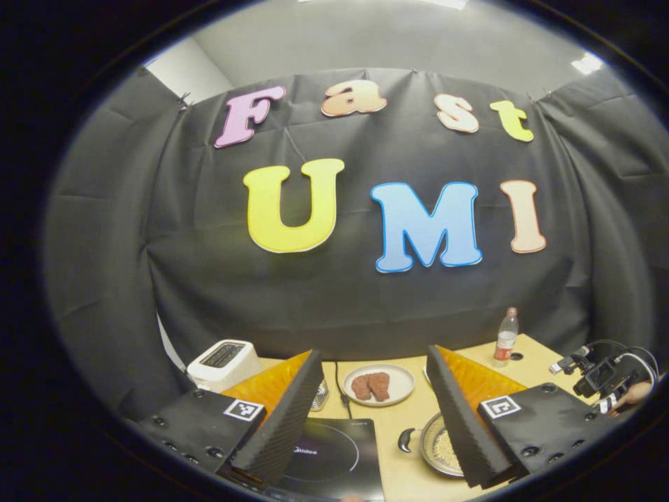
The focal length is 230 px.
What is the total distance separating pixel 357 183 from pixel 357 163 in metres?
0.082

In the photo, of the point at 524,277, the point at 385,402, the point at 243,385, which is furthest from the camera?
the point at 524,277

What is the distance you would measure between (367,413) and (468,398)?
1.748 feet

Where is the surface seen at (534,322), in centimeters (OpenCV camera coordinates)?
(81.6, 34.9, 60.0)

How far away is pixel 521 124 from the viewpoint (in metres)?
0.585

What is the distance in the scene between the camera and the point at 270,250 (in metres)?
0.704

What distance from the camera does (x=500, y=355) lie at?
481mm

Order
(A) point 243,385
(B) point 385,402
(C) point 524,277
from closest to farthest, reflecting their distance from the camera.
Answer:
(A) point 243,385 → (B) point 385,402 → (C) point 524,277

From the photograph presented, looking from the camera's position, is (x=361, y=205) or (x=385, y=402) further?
(x=361, y=205)

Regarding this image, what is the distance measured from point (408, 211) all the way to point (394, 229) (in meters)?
0.079

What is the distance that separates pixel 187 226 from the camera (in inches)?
29.19

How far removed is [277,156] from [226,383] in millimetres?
802

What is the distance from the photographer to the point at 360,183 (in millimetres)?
682

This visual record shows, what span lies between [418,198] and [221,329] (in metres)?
0.928

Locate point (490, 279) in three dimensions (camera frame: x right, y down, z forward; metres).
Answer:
(0.526, 0.112, 0.618)

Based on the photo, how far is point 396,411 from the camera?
0.412 m

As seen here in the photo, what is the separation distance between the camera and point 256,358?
58.1cm

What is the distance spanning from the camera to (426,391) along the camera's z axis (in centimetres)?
47.1

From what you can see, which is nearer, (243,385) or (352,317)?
(243,385)

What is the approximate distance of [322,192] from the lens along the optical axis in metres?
0.688

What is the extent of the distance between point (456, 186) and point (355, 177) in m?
0.342

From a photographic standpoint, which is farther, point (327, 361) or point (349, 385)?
point (327, 361)

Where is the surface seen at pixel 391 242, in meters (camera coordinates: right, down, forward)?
(0.175, -0.028, 0.662)
